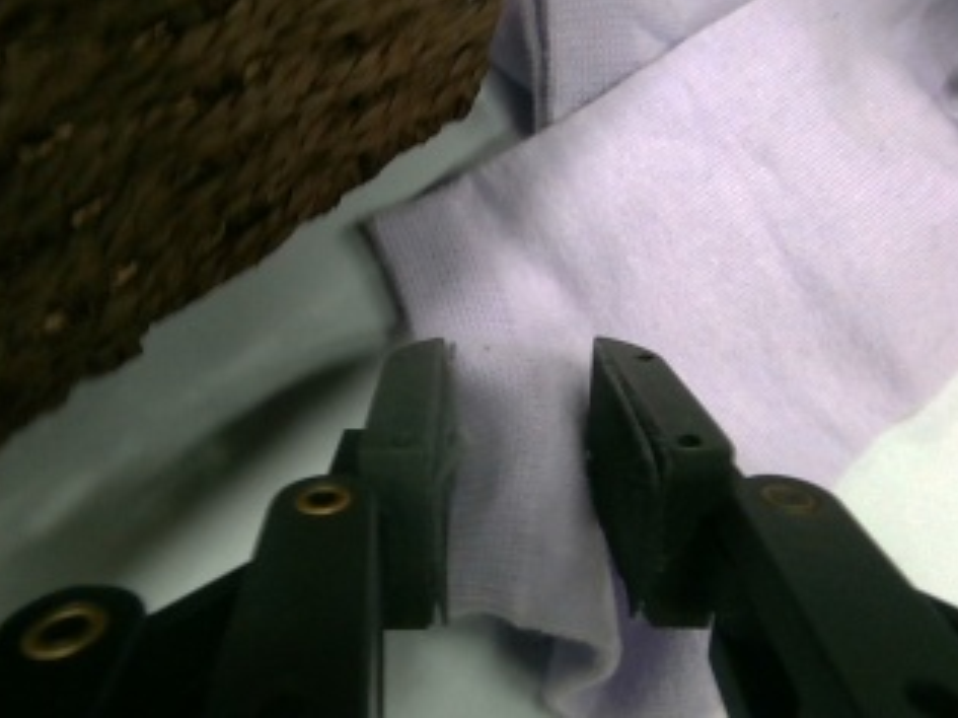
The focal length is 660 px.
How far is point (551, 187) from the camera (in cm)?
10.3
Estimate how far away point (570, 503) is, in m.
0.089
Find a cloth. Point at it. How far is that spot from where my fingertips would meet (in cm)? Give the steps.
Where the fingertips would meet: pixel (514, 396), depth: about 11.4 cm
Cloth: pixel (767, 217), depth: about 10.7 cm
Ahead = object depth - fingertip depth = 10.7 - 11.4 = -0.7 cm
Right of the fingertips: about 4.1 cm
Down from the fingertips: about -3.0 cm
Distance = sqrt(ahead^2 + right^2 + down^2) = sqrt((-0.7)^2 + 4.1^2 + (-3.0)^2) = 5.1 cm
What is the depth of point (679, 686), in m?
0.083
